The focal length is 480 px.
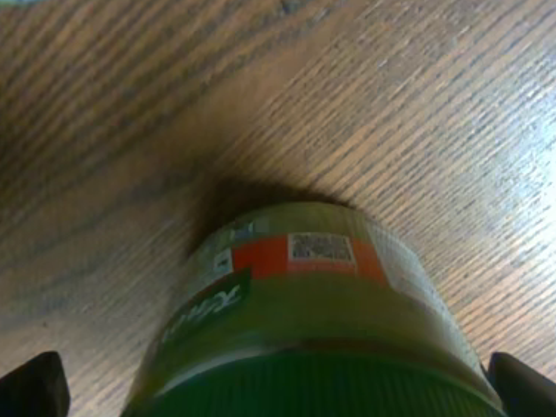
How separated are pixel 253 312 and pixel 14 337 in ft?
0.325

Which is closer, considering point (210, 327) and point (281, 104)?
point (210, 327)

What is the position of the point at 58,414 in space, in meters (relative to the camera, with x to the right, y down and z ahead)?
(-0.042, 0.040, 0.093)

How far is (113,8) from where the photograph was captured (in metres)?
0.106

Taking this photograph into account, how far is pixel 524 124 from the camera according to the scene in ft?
0.371

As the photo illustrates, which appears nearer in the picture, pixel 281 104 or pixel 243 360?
pixel 243 360

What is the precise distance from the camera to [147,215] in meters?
0.123

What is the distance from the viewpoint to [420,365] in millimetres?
60

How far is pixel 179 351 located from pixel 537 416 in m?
0.057

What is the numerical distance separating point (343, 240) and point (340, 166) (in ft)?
0.092

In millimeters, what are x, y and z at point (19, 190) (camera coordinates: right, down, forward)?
(-65, -5, 121)

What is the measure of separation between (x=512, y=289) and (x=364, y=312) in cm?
7.9

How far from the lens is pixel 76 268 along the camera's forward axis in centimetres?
12.8

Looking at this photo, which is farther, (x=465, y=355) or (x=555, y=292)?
(x=555, y=292)

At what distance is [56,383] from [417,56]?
10.2 cm

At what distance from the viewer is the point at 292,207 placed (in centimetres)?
11.4

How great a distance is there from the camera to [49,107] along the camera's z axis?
0.372 ft

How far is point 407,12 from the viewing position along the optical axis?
10.5cm

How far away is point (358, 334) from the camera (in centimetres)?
6.3

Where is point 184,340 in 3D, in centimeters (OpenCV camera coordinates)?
(-1.4, 2.0, 7.3)

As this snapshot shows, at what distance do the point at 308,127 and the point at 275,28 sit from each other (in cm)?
2.4
